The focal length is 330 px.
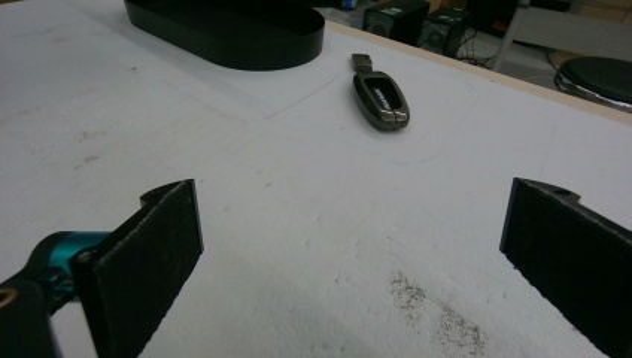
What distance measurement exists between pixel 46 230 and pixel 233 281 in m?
0.11

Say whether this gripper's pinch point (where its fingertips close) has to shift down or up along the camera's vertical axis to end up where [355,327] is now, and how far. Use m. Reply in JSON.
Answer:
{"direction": "down", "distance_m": 0.063}

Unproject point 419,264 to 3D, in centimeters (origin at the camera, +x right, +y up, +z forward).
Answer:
(5.7, -4.8, 17.8)

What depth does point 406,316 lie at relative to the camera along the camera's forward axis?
0.16m

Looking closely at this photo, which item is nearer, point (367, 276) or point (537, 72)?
point (367, 276)

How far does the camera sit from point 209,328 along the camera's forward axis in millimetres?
146

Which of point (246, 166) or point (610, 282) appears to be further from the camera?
point (246, 166)

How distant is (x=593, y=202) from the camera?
22.4 centimetres

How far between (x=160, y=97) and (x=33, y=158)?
0.10m

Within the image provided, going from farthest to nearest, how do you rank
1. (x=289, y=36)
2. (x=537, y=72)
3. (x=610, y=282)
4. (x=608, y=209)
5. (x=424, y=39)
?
(x=537, y=72), (x=424, y=39), (x=289, y=36), (x=608, y=209), (x=610, y=282)

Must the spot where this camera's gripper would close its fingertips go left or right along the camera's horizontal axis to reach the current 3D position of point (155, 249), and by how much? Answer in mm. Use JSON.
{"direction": "left", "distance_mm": 44}

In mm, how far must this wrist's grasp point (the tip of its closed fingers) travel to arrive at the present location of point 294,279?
74

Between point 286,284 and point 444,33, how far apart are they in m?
1.66

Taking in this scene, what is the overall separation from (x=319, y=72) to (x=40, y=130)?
0.815 ft

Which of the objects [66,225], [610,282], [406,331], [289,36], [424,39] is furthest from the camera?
[424,39]

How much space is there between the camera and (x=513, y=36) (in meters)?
1.48

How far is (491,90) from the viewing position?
1.114 ft

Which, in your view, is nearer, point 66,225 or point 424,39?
point 66,225

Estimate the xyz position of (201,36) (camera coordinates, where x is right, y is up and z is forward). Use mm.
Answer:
(-118, 147, 335)

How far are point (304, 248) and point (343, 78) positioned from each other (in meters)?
0.22

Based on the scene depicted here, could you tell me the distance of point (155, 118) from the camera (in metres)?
0.27

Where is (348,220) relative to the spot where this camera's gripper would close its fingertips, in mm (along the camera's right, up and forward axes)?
(11, -19, 86)

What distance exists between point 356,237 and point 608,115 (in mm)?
317

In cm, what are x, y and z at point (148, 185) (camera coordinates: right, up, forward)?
(-10.8, -0.5, 20.9)

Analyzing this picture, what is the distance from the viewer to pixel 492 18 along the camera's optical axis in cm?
239.7

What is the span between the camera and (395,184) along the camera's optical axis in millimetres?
224

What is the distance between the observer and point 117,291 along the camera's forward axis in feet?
0.19
